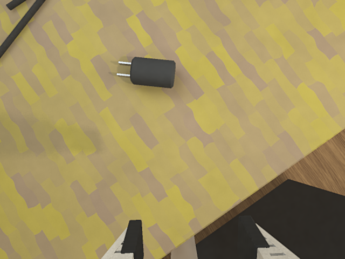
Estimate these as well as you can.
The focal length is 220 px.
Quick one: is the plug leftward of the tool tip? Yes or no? Yes.
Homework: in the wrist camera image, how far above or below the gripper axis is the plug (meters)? 0.080 m up.
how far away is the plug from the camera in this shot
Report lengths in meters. 0.213 m.
